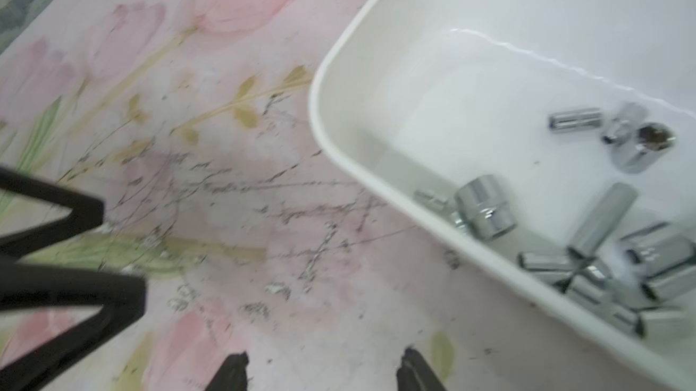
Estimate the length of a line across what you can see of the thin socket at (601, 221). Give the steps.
Actual size ≈ 4.7 cm
Edge pixels: (576, 255), (628, 185)
Size in the image = √((628 - 576)² + (255 - 185)²) = 87 px
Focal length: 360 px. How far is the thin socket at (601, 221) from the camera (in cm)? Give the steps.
Distance from the camera = focal length × actual size / size in the image = 360 × 4.7 / 87 = 19.4 cm
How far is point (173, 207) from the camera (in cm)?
28.1
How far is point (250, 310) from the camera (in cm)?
23.3
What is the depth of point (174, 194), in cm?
28.5
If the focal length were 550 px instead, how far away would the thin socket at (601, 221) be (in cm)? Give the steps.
Distance from the camera = focal length × actual size / size in the image = 550 × 4.7 / 87 = 29.7 cm
